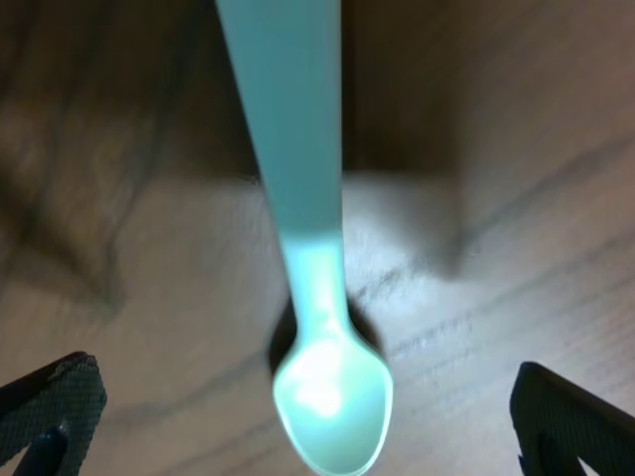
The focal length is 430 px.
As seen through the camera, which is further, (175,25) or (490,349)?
(490,349)

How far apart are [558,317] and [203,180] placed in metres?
0.101

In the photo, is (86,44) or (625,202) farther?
(625,202)

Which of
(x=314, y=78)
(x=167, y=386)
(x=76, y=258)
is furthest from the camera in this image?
(x=167, y=386)

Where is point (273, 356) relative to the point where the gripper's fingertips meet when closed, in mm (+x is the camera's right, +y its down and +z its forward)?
(-8, -2, 23)

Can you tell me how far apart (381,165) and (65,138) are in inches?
2.55

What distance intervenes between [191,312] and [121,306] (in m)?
0.017

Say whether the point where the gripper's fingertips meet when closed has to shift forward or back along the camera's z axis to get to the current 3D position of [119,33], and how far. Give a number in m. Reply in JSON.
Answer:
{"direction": "back", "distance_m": 0.020}

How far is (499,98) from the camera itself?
8.7 centimetres

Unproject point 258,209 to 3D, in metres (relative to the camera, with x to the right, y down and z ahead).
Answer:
(-0.013, -0.006, 0.095)

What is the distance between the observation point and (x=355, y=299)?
0.363 ft

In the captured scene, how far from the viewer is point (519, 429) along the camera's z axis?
93mm

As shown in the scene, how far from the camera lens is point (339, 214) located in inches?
3.48

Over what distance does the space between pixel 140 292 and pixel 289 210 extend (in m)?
0.046

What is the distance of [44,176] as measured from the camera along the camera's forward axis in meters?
0.087

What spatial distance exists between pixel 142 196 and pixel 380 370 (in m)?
0.072

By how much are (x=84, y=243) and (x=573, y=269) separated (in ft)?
0.393

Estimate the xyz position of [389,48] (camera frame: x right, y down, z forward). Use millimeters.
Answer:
(13, -36, 81)

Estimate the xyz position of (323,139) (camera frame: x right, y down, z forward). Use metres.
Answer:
(0.001, -0.018, 0.078)

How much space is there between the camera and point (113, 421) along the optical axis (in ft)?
0.416

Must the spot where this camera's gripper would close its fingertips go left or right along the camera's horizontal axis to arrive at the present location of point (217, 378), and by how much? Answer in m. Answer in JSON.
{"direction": "left", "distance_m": 0.024}

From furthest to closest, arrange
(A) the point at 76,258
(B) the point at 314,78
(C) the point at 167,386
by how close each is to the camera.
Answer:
(C) the point at 167,386 > (A) the point at 76,258 > (B) the point at 314,78

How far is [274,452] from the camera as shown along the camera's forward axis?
141 millimetres

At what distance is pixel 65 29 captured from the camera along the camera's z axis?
0.074m

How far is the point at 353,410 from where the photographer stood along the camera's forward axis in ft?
0.389

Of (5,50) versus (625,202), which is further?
(625,202)

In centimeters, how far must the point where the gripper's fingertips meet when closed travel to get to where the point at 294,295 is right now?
2.2
